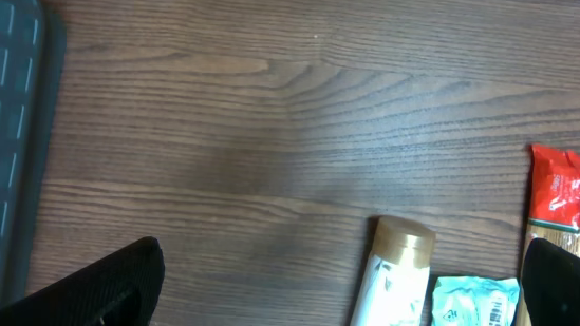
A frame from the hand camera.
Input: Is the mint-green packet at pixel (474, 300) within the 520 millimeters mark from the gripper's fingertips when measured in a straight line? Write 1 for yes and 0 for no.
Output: 1
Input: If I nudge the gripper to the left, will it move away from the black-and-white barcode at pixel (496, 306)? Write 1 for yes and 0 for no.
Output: 1
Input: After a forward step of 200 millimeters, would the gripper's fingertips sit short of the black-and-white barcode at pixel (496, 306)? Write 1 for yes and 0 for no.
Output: 0
